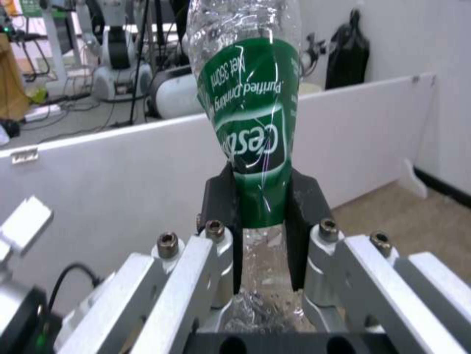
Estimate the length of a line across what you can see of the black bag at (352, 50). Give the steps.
True size ≈ 20.2 cm
Edge pixels: (335, 48), (369, 53)
Size in pixels = √((369 − 335)² + (53 − 48)²) = 34 px
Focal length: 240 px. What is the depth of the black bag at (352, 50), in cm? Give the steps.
Depth = focal length × true size ÷ size in pixels = 240 × 20.2 ÷ 34 = 142.6 cm
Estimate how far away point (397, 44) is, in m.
1.278
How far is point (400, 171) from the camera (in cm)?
122.4
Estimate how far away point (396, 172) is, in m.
1.208
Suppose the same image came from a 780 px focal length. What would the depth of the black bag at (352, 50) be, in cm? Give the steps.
Depth = focal length × true size ÷ size in pixels = 780 × 20.2 ÷ 34 = 463.4 cm
